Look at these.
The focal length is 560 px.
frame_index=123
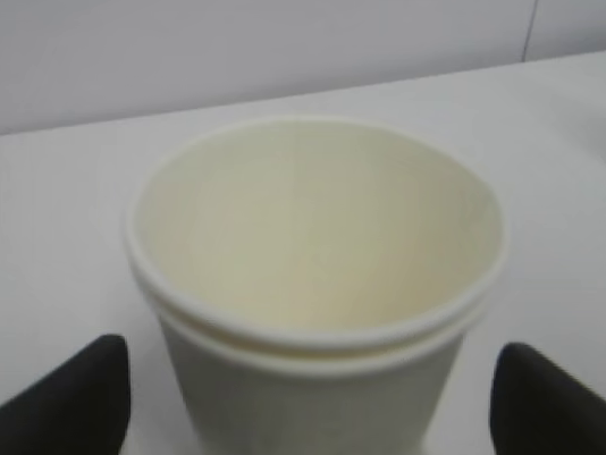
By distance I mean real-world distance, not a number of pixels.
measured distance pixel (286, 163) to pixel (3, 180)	0.183 meters.
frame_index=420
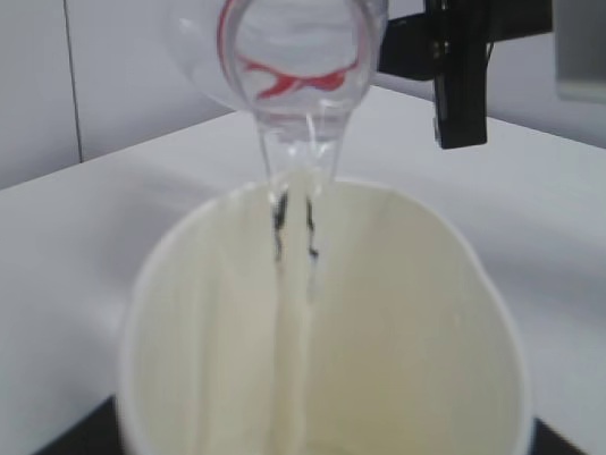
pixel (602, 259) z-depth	0.372 meters.
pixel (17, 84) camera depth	0.364 meters.
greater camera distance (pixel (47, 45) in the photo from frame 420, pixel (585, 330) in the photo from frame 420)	Pixel (47, 45) in the photo from frame 420.
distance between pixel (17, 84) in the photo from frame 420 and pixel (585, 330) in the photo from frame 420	0.372 meters.
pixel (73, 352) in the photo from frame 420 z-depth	0.247 meters.
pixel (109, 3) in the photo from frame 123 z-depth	0.294 meters.
